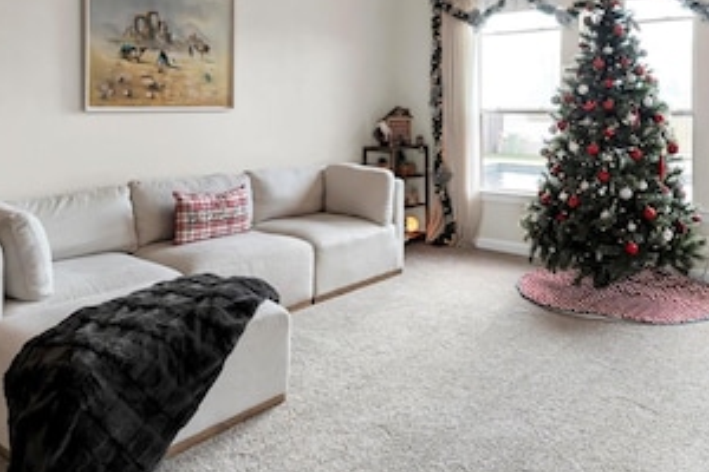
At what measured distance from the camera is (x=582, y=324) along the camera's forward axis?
4.08 m

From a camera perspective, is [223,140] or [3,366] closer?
[3,366]

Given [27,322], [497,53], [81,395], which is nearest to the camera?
[81,395]

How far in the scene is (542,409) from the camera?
3.04 meters

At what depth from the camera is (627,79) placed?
14.1 ft

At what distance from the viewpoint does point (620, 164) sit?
427cm

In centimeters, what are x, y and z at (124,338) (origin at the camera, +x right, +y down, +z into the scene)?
(-84, 36, 262)

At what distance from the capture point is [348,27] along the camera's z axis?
237 inches

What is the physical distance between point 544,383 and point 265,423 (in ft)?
4.45

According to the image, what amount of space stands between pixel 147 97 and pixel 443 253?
2946 millimetres

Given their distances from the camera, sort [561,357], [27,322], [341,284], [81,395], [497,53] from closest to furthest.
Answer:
[81,395] → [27,322] → [561,357] → [341,284] → [497,53]

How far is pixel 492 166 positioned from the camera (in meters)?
6.24

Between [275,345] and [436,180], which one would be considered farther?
[436,180]

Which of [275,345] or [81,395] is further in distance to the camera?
[275,345]

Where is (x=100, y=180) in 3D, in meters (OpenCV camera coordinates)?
(-1.67, -0.41, 4.53)

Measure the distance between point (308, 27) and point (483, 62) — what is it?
68.9 inches

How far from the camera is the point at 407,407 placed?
313cm

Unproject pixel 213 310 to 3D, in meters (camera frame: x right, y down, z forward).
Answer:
(-0.58, 0.29, 2.90)

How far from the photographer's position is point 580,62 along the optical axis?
4498 millimetres

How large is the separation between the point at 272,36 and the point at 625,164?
3.02 metres

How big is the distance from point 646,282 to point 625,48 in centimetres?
177

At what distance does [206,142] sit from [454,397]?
288 cm

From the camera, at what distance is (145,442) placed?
2.59 m
